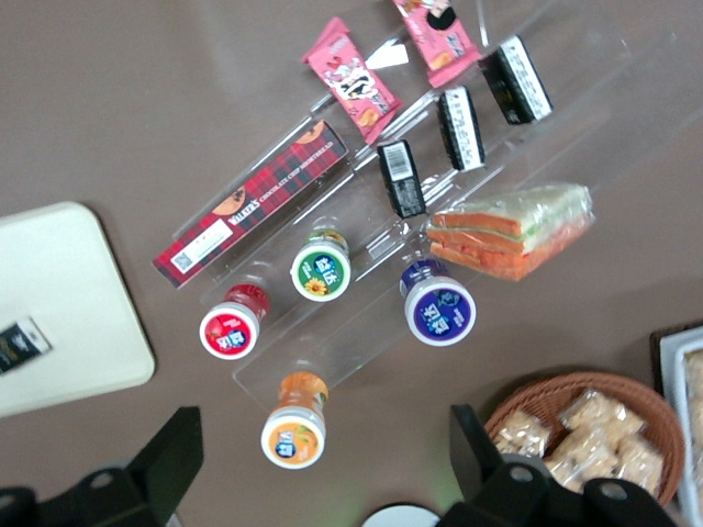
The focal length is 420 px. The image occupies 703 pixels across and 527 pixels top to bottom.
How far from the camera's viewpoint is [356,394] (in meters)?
0.616

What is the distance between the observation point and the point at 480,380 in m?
0.609

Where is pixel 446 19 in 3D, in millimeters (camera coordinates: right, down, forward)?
(92, -250, 428)

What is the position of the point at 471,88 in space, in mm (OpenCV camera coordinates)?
(136, -208, 498)

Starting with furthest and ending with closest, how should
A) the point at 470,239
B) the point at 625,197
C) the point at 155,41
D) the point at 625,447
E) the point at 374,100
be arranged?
the point at 625,447 > the point at 625,197 > the point at 155,41 > the point at 374,100 > the point at 470,239

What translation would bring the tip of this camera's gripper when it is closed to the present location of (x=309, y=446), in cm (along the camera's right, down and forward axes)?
(-3.1, 10.5, 21.1)

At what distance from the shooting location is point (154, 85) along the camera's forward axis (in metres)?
0.508

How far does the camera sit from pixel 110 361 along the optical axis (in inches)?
23.55

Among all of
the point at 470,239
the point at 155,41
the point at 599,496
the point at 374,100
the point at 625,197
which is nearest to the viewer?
the point at 599,496

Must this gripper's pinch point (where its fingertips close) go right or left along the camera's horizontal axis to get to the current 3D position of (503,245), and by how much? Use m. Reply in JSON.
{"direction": "right", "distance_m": 0.117}

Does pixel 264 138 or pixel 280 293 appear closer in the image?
pixel 264 138

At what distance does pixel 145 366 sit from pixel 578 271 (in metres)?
0.614

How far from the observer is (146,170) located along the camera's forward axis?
0.534 metres

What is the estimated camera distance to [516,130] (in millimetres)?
519

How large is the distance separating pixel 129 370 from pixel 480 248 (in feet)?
1.726

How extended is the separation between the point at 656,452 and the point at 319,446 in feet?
1.664

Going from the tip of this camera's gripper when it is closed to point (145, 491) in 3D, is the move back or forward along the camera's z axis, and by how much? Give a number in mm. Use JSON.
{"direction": "back", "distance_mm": 51}

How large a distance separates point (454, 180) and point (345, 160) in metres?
0.139

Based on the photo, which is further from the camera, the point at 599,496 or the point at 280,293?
the point at 280,293

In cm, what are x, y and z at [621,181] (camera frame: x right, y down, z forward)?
(33.8, -10.5, 53.5)

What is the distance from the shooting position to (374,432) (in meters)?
0.632

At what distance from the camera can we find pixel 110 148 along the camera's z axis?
52.8 cm

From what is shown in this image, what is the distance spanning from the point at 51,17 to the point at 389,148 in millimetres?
440

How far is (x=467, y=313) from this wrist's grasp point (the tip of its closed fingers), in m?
0.206

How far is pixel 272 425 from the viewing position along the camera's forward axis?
14.26 inches

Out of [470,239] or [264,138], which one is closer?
[470,239]

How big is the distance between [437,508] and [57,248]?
0.676 metres
